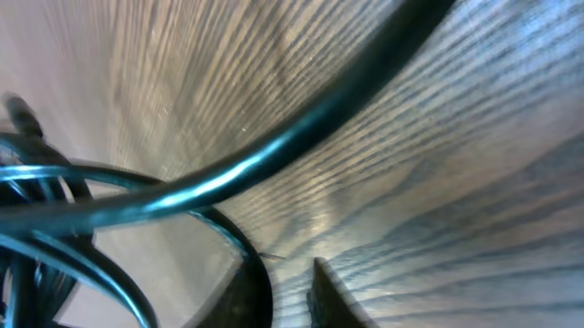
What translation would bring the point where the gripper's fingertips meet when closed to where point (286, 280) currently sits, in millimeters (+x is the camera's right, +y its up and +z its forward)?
(-2, -35, 79)

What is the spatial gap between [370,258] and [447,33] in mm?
83

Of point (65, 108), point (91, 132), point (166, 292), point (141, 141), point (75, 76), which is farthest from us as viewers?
point (166, 292)

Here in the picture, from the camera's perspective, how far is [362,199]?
10.5 cm

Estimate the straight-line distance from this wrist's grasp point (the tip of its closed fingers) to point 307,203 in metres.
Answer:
0.038

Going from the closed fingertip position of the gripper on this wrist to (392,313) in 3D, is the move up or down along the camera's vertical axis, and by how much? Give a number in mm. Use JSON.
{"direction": "down", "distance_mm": 27}

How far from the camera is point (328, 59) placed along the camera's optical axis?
3.55 inches

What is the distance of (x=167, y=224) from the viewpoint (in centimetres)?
30.8

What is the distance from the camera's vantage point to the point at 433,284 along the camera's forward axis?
99mm

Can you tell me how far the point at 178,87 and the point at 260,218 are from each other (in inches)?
3.36

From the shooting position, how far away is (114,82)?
0.767 feet

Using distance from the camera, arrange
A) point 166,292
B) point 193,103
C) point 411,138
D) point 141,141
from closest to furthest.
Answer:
1. point 411,138
2. point 193,103
3. point 141,141
4. point 166,292

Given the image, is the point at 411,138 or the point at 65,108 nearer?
the point at 411,138

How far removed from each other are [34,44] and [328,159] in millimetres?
484

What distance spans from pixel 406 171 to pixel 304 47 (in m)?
0.050

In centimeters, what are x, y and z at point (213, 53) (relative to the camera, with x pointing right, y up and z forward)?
(-3.3, 4.7, 12.8)

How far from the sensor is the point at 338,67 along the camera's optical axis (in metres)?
0.089

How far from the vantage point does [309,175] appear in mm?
119

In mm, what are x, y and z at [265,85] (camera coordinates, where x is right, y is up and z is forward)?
(-9, 30, 114)

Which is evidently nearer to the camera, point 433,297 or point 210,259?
point 433,297

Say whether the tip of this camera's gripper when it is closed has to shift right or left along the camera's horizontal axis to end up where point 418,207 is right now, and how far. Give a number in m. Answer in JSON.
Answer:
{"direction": "right", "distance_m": 0.040}

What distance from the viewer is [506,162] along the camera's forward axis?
2.71 inches

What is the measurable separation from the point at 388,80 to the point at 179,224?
0.251 metres

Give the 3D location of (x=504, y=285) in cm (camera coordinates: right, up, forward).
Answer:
(6.0, -3.5, 8.2)

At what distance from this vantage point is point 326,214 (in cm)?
12.3

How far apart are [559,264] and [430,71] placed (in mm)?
56

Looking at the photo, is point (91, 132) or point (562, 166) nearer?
point (562, 166)
